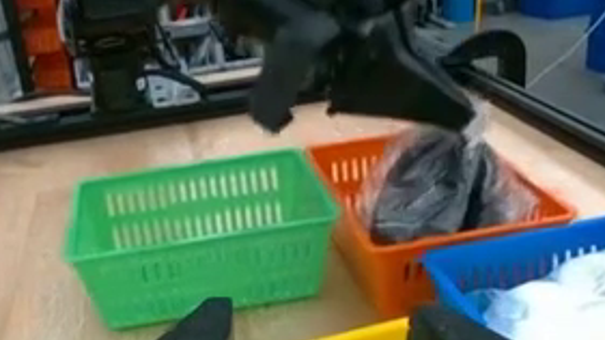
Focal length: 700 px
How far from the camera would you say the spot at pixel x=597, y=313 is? ~29.5 centimetres
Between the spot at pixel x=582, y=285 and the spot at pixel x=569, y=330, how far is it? ~3.6 centimetres
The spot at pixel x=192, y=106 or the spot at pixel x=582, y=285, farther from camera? the spot at pixel x=192, y=106
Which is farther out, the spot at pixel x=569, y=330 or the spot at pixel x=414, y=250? the spot at pixel x=414, y=250
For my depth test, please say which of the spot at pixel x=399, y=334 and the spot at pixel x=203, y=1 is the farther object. the spot at pixel x=203, y=1
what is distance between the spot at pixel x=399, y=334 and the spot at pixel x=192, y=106 ~50.4 centimetres
